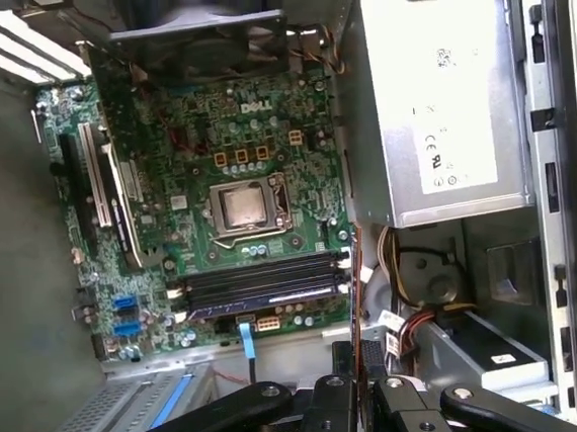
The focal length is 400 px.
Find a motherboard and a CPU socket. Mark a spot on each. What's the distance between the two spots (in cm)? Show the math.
Motherboard: at (200, 192), depth ≈ 35.1 cm
CPU socket: at (248, 207), depth ≈ 35.0 cm
Difference across the image ≈ 4.4 cm
Depth difference = 35.1 − 35.0 = 0.1 cm
Distance = √(difference across the image² + depth difference²) = √(4.4² + 0.1²) = 4.4 cm
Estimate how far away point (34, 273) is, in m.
0.30
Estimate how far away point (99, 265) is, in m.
0.35
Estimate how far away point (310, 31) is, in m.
0.29
